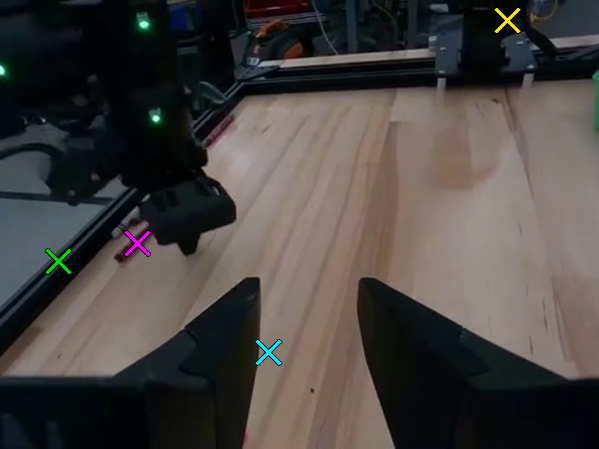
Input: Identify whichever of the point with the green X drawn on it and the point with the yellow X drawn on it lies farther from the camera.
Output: The point with the yellow X drawn on it
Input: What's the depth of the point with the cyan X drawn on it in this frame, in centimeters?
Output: 27.0 cm
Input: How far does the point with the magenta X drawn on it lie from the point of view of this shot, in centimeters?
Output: 38.6 cm
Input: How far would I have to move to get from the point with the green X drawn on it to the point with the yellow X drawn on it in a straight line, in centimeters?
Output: 59.8 cm
